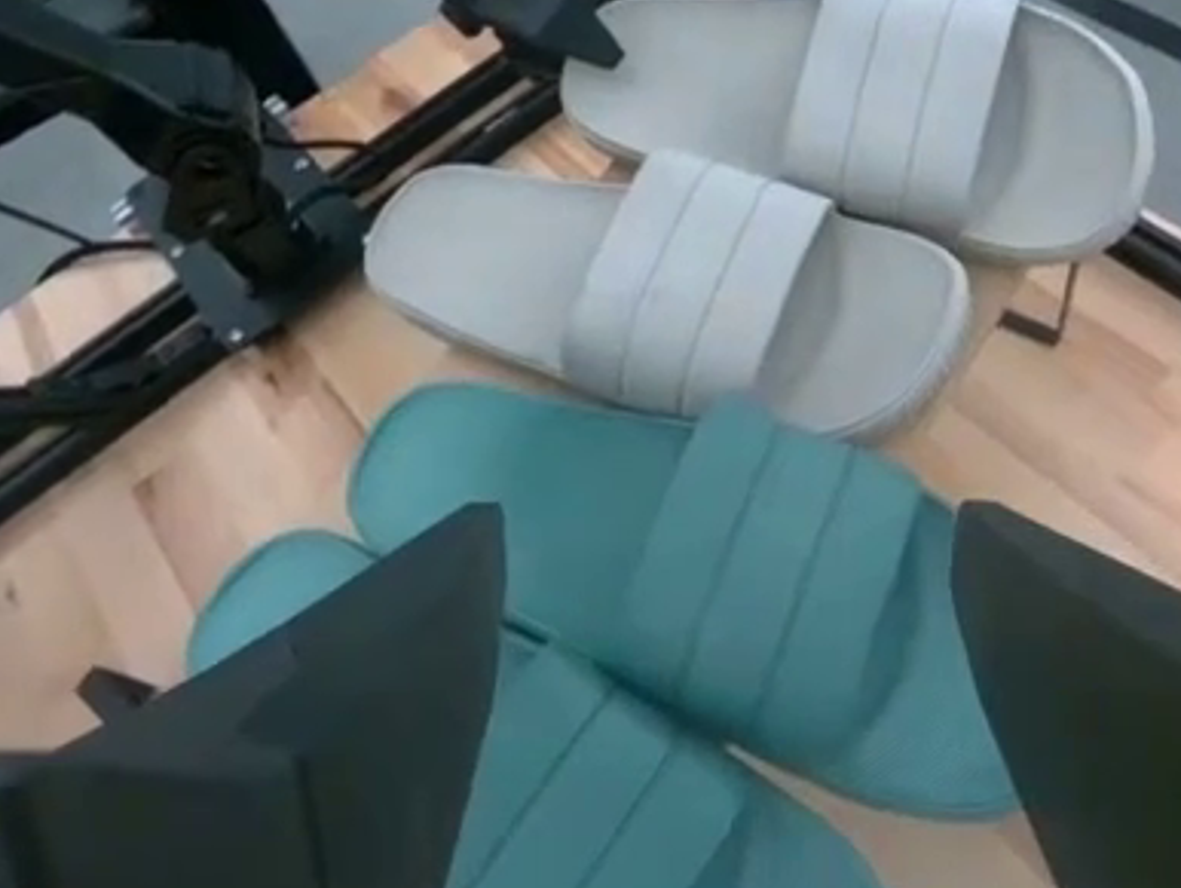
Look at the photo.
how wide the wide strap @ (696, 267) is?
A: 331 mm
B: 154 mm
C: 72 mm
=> C
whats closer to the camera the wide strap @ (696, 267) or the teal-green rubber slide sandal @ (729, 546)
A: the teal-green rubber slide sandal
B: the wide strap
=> A
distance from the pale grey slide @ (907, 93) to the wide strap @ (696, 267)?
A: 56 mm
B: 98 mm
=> B
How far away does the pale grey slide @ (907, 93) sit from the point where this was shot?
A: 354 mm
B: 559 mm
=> A
